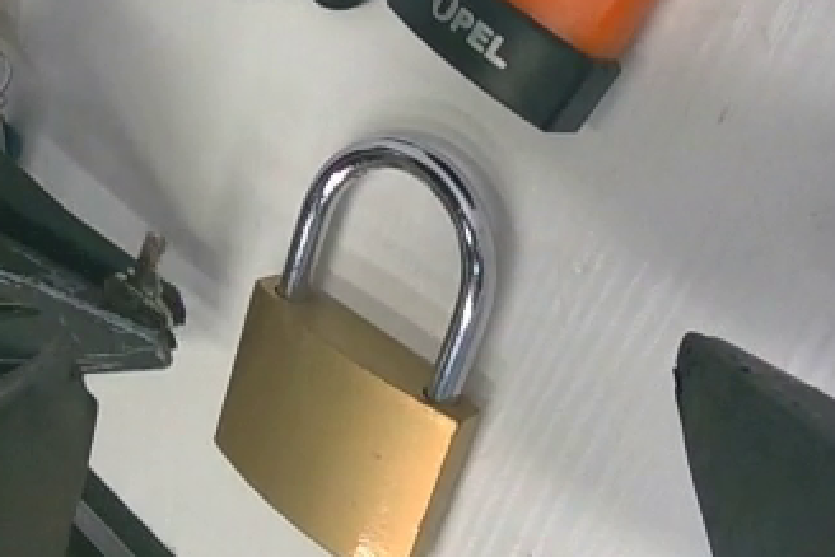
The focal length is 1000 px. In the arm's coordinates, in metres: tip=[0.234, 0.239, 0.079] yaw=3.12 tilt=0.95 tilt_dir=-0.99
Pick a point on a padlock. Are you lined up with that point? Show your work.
Padlock: pixel (347, 428)
Going straight down, the gripper lands at: (597, 289)
Offset right in the image ≈ -0.055 m
Offset up in the image ≈ -0.038 m
Image right, in the arm's axes = (cos(yaw), sin(yaw)) = (cos(3.12), sin(3.12)) = (-1.000, 0.022)
Image up, in the arm's axes = (-sin(yaw), cos(yaw)) = (-0.022, -1.000)
Move = offset right × image right + offset up × image up = -0.055 × (-1.000, 0.022) + (-0.038) × (-0.022, -1.000) = (0.056, 0.037) m
New position = tip + move = (0.234, 0.239) + (0.056, 0.037) = (0.290, 0.276) m
Length of the move = √(0.056² + 0.037²) = 0.067 m
Lined up (within 0.02 m)? 0.067 ≥ 0.02, so no
